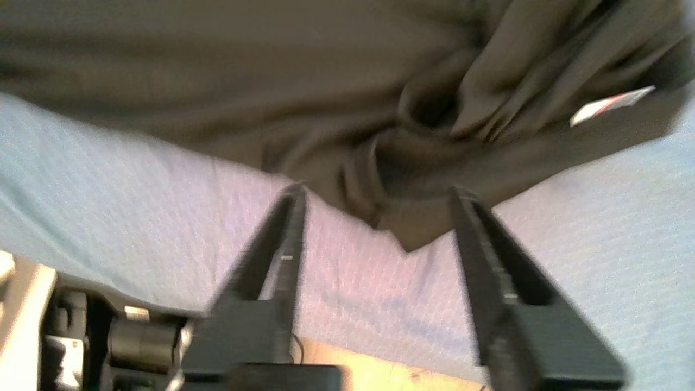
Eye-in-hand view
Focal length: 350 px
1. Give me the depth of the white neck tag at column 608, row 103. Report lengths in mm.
~197 mm
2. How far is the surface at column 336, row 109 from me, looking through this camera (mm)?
~207 mm
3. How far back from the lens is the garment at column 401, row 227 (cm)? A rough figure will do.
~23 cm
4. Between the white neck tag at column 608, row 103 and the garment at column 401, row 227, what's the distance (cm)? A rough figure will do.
~14 cm
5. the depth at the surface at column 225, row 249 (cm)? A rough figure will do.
~25 cm
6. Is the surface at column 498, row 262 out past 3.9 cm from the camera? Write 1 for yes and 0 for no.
1
